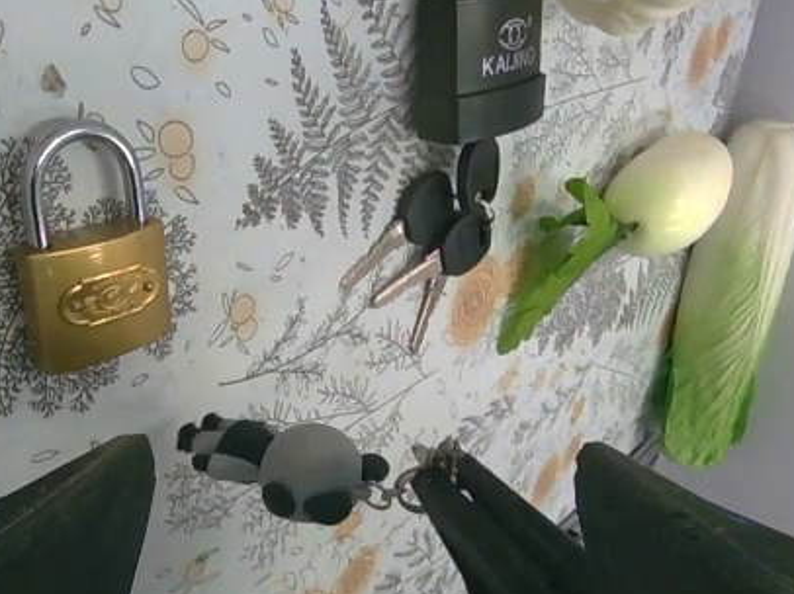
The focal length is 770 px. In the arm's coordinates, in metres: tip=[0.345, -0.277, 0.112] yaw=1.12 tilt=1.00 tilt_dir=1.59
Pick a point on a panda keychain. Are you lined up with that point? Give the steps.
Panda keychain: pixel (282, 464)
Going straight down, the gripper lands at: (108, 346)
Error right in the image ~ 0.010 m
Error up in the image ~ -0.022 m
Image right, in the arm's axes = (cos(yaw), sin(yaw)) = (cos(1.12), sin(1.12)) = (0.436, 0.900)
Image up, in the arm's axes = (-sin(yaw), cos(yaw)) = (-0.900, 0.436)
Move = error right * image right + error up * image up = 0.010 * (0.436, 0.900) + (-0.022) * (-0.900, 0.436) = (0.024, -0.001) m
Goal = tip + move = (0.345, -0.277) + (0.024, -0.001) = (0.369, -0.278) m
Length of the move = sqrt(0.024**2 + (-0.001)**2) = 0.024 m
Lined up (within 0.02 m)? 0.024 >= 0.02, so no
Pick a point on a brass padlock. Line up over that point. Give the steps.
Brass padlock: pixel (90, 272)
Going straight down, the gripper lands at: (108, 346)
Error right in the image ~ -0.002 m
Error up in the image ~ 0.020 m
Image right, in the arm's axes = (cos(yaw), sin(yaw)) = (cos(1.12), sin(1.12)) = (0.436, 0.900)
Image up, in the arm's axes = (-sin(yaw), cos(yaw)) = (-0.900, 0.436)
Move = error right * image right + error up * image up = -0.002 * (0.436, 0.900) + 0.020 * (-0.900, 0.436) = (-0.019, 0.007) m
Goal = tip + move = (0.345, -0.277) + (-0.019, 0.007) = (0.326, -0.270) m
Length of the move = sqrt((-0.019)**2 + 0.007**2) = 0.02025 m
Lined up before moving (within 0.02 m)? 0.02025 >= 0.02, so no
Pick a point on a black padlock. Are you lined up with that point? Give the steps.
Black padlock: pixel (476, 59)
Going straight down, the gripper lands at: (108, 346)
Error right in the image ~ 0.144 m
Error up in the image ~ 0.055 m
Image right, in the arm's axes = (cos(yaw), sin(yaw)) = (cos(1.12), sin(1.12)) = (0.436, 0.900)
Image up, in the arm's axes = (-sin(yaw), cos(yaw)) = (-0.900, 0.436)
Move = error right * image right + error up * image up = 0.144 * (0.436, 0.900) + 0.055 * (-0.900, 0.436) = (0.013, 0.154) m
Goal = tip + move = (0.345, -0.277) + (0.013, 0.154) = (0.358, -0.123) m
Length of the move = sqrt(0.013**2 + 0.154**2) = 0.155 m
Lined up (within 0.02 m)? 0.155 >= 0.02, so no
